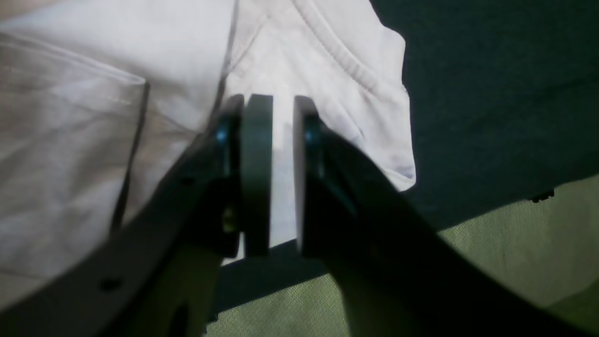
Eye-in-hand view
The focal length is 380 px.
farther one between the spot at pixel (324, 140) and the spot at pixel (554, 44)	The spot at pixel (554, 44)
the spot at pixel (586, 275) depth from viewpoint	128.2 centimetres
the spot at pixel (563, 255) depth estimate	123.7 centimetres
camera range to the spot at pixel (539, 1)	18.5 centimetres
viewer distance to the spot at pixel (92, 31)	13.8 centimetres
